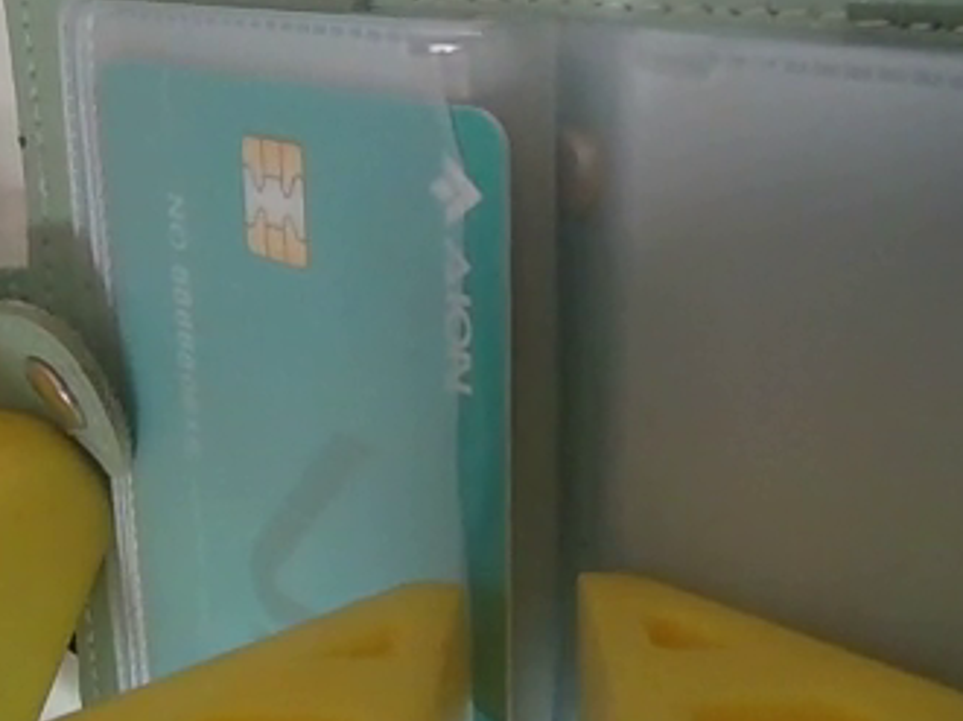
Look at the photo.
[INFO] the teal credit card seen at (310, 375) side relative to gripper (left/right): left
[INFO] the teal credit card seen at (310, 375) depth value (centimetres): 10.3
